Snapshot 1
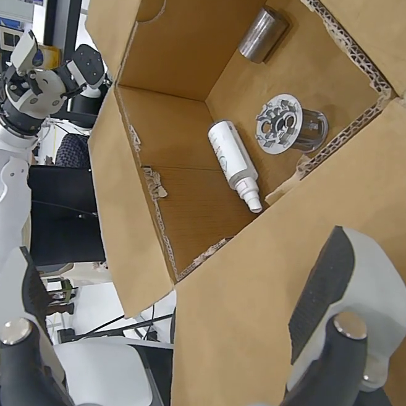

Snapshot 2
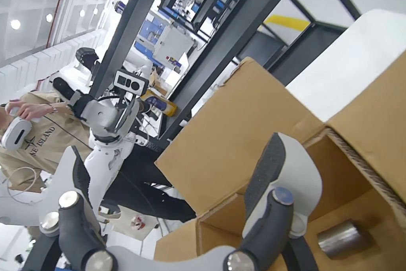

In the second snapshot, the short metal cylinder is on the right.
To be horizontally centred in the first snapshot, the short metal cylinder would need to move left.
